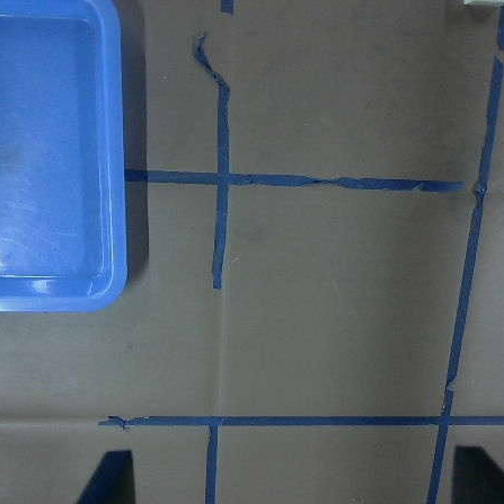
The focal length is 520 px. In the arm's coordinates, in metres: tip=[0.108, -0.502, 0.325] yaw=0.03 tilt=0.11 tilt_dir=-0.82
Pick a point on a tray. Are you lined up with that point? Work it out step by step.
Tray: pixel (2, 135)
Where the gripper would land: (239, 265)
Offset right in the image ≈ -0.196 m
Offset up in the image ≈ 0.120 m
Image right, in the arm's axes = (cos(yaw), sin(yaw)) = (cos(0.03), sin(0.03)) = (1.000, 0.030)
Image up, in the arm's axes = (-sin(yaw), cos(yaw)) = (-0.030, 1.000)
Move = offset right · image right + offset up · image up = -0.196 · (1.000, 0.030) + 0.120 · (-0.030, 1.000) = (-0.200, 0.114) m
New position = tip + move = (0.108, -0.502) + (-0.200, 0.114) = (-0.092, -0.388) m
Distance to move = √((-0.200)² + 0.114²) = 0.230 m
Lined up (within 0.02 m)? 0.230 ≥ 0.02, so no
